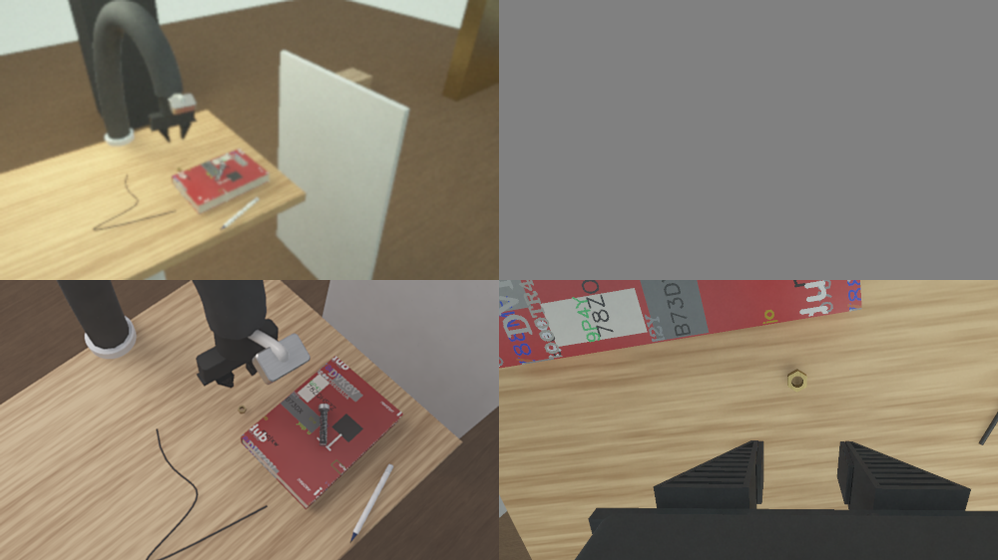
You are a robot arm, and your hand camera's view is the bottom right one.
Input: you're the gripper. is the nut less than 2 inches from your fingertips? (yes/no)
Output: no
